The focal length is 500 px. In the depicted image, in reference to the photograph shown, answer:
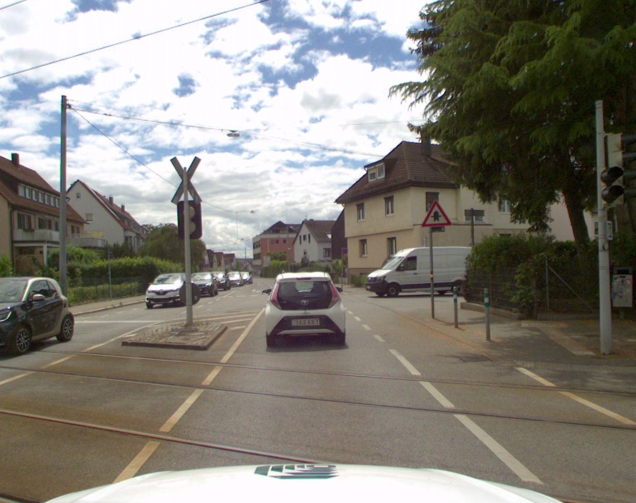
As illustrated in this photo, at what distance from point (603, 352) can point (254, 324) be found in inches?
328

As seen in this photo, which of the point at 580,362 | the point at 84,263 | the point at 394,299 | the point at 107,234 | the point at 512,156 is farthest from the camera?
the point at 107,234

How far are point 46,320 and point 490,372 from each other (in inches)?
347

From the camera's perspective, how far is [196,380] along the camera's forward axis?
7091mm

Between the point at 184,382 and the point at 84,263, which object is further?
the point at 84,263

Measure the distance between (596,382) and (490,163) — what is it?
23.5 feet

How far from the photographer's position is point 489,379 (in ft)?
22.7

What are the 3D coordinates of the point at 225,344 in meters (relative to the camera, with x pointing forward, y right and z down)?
(10.21, -1.95, 1.92)

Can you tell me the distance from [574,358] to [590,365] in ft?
1.34

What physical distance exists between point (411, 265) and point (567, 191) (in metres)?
11.7

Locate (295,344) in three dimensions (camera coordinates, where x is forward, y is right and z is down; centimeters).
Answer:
(1005, -49, 187)

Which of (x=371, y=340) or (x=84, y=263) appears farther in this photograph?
(x=84, y=263)

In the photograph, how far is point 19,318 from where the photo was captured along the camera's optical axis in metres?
9.53

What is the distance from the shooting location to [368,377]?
280 inches

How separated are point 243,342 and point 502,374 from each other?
5.39 metres

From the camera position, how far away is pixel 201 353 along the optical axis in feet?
30.5

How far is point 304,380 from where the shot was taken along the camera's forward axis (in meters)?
6.95

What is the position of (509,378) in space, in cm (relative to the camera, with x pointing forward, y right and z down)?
(694, 260, 173)

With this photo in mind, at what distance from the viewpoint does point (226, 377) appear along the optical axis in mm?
7203

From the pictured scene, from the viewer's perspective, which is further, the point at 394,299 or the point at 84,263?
the point at 84,263

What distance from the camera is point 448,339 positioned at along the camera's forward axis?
10435mm

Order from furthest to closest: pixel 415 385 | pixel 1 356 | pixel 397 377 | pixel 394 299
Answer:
pixel 394 299 > pixel 1 356 > pixel 397 377 > pixel 415 385

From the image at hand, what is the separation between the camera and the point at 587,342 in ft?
30.2
